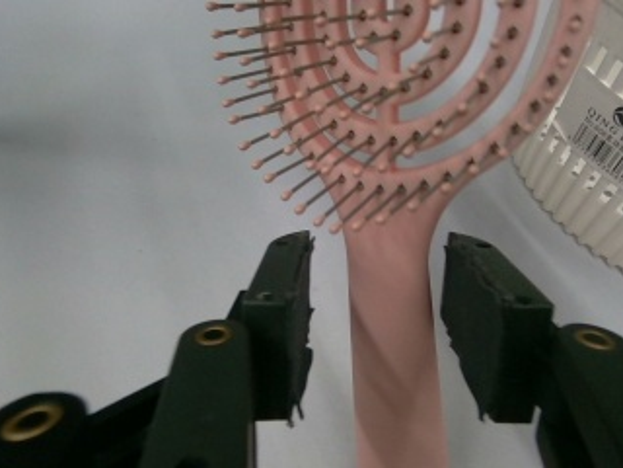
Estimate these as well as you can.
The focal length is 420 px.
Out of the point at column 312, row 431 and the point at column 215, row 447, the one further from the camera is the point at column 312, row 431.
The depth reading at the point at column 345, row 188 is 3.9 inches.
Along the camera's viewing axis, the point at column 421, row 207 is 3.6 inches out.
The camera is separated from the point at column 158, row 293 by 7.6 inches.
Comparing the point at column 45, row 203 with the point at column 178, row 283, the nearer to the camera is the point at column 178, row 283.
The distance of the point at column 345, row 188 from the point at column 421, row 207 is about 0.7 inches.
